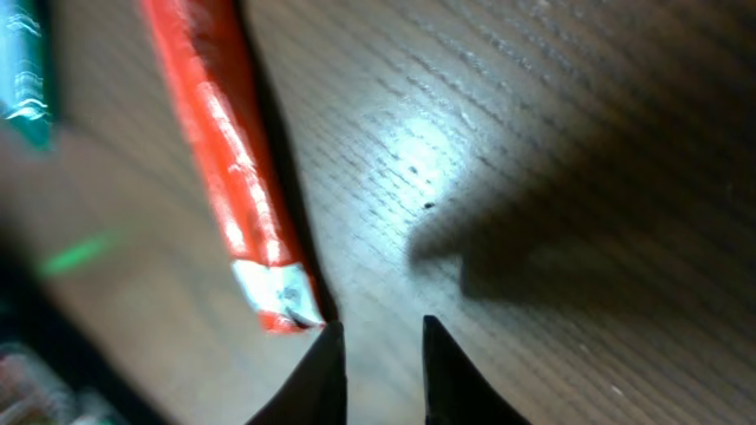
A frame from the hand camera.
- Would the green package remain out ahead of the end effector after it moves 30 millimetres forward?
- yes
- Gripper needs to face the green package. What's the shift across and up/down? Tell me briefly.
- 125 millimetres left and 67 millimetres up.
